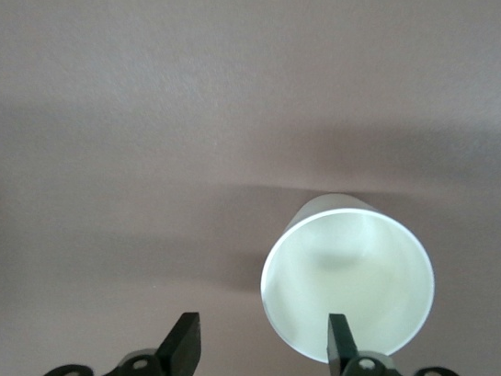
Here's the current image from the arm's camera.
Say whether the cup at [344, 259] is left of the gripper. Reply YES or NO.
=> NO
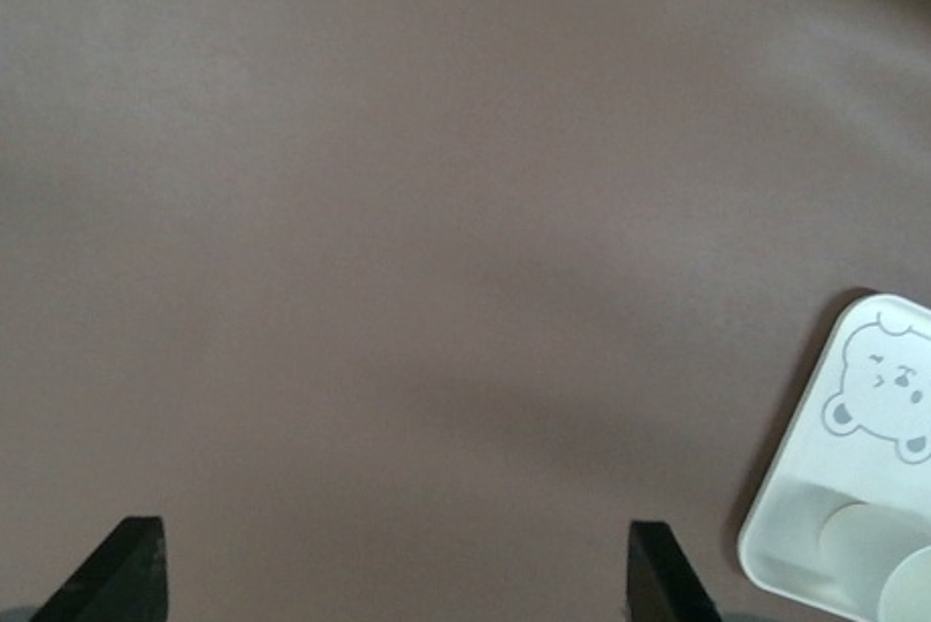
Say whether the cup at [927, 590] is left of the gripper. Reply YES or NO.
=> NO
